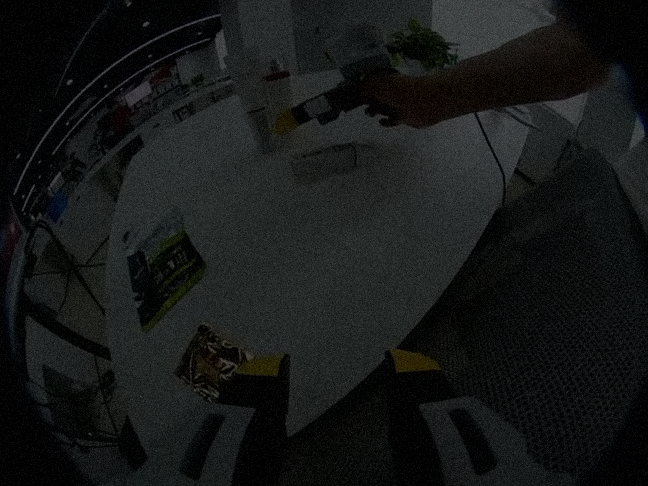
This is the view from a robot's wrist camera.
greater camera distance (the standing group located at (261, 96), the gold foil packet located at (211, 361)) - The standing group
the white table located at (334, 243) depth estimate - 0.20 metres
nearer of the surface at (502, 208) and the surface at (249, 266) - The surface at (249, 266)
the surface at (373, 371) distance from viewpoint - 0.14 metres
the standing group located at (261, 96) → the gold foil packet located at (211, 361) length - 0.34 metres
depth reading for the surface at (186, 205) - 0.26 metres
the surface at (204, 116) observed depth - 0.58 metres
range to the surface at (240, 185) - 0.26 metres
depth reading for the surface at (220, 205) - 0.25 metres
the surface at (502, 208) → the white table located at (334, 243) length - 0.24 metres
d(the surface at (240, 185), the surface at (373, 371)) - 0.27 metres
